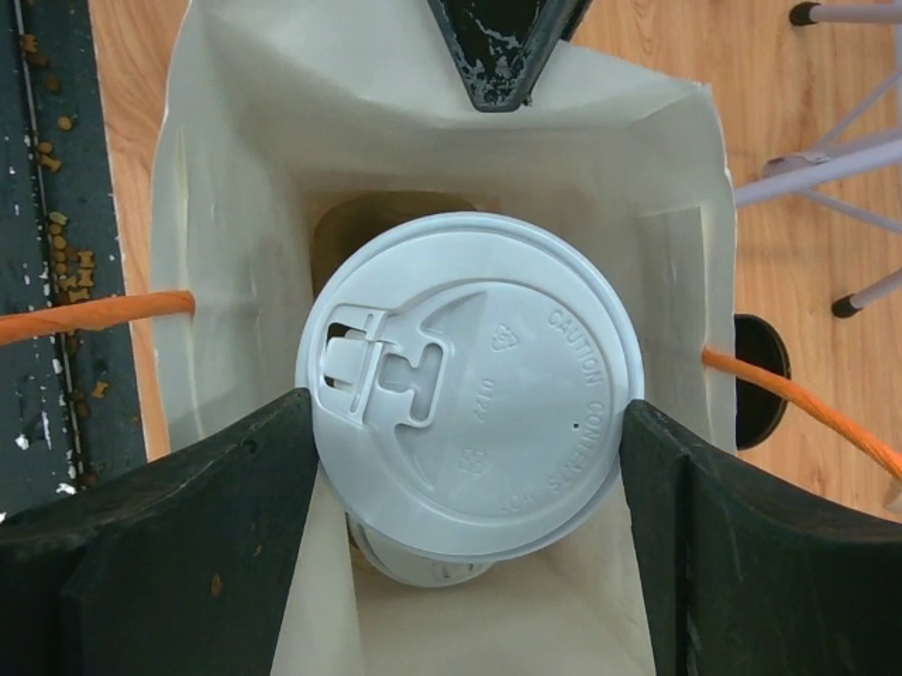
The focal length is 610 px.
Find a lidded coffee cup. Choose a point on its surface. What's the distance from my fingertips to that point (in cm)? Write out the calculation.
Where the fingertips would meet: at (468, 407), depth ≈ 14.9 cm
Lidded coffee cup: at (467, 380), depth ≈ 14.6 cm
Forward = object depth − fingertip depth = 14.6 − 14.9 = -0.3 cm
Right of the fingertips ≈ 0.0 cm
Down from the fingertips ≈ -0.7 cm
Total distance = √(forward² + right² + down²) = √((-0.3)² + 0.0² + (-0.7)²) = 0.8 cm
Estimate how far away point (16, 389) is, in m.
0.317
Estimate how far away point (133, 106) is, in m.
0.335
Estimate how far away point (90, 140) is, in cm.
34.1
